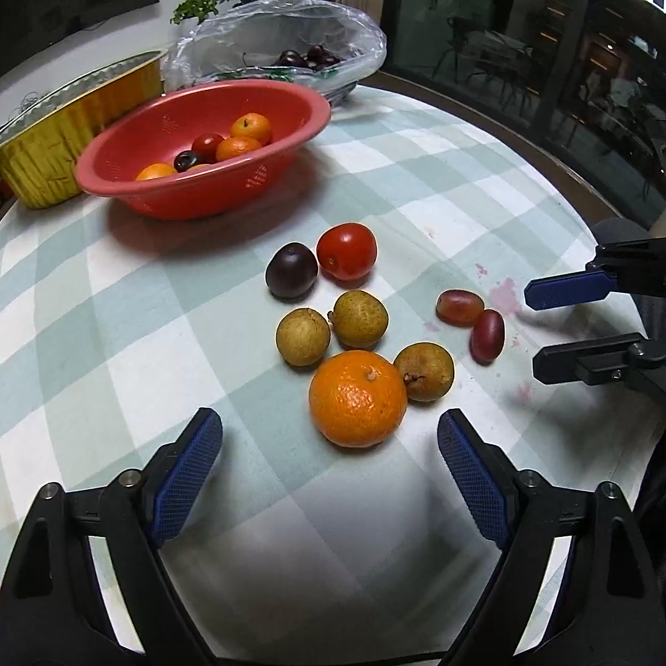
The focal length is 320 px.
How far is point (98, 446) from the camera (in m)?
0.119
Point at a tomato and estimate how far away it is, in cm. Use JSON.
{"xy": [347, 251], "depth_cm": 16.0}
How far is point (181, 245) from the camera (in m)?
0.186
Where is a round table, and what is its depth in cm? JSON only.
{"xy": [82, 318], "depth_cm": 15.3}
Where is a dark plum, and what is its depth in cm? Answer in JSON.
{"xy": [291, 269], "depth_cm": 15.5}
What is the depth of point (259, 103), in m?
0.235
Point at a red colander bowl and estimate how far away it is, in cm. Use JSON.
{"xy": [206, 193], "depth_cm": 16.5}
